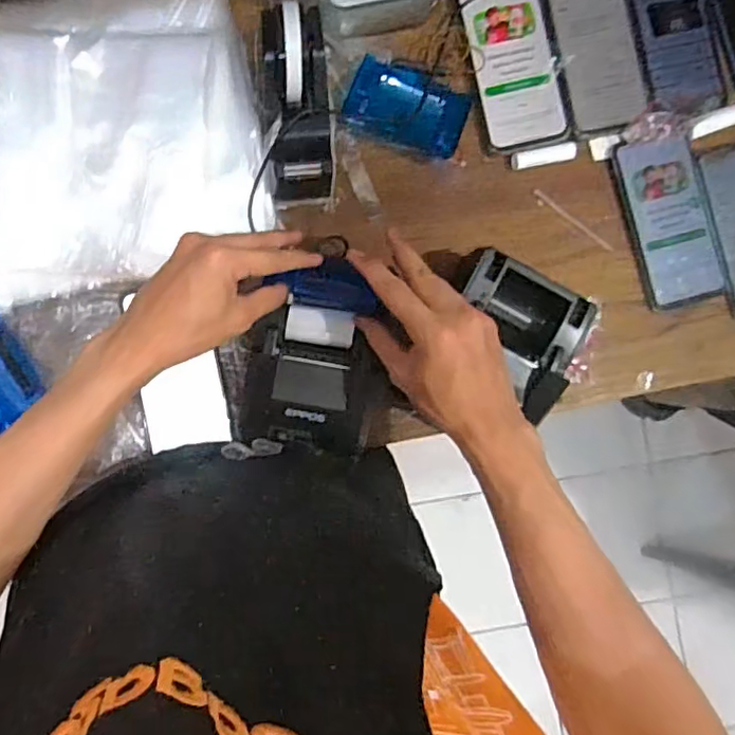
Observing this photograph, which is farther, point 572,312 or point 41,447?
point 572,312

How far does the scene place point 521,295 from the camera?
0.569 meters

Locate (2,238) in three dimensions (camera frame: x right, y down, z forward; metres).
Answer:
(-0.325, -0.115, 0.498)

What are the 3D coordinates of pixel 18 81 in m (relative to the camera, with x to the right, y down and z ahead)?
(-0.303, -0.247, 0.474)

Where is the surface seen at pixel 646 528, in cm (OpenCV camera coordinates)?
(59.1, 33.9, 148.6)

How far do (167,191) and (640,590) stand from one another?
1.433 m

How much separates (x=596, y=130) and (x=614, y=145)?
22 mm

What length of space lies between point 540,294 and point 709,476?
103.2cm

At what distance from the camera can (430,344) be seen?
43.5 cm

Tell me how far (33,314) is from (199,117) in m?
0.233

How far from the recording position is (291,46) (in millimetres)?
466

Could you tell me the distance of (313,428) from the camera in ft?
1.677

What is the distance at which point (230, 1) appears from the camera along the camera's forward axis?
546 mm

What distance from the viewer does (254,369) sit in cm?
51.2

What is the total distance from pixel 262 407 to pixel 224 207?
0.594 feet

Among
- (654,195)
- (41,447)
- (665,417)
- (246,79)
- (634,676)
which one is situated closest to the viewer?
(41,447)

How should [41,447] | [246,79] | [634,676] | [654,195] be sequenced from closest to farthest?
[41,447], [634,676], [246,79], [654,195]

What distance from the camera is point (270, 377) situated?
0.508m

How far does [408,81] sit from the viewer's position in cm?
56.2

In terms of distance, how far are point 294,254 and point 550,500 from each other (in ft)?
0.797

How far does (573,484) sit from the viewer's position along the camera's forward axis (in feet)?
5.013

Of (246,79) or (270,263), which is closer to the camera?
(270,263)

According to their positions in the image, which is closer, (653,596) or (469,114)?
(469,114)
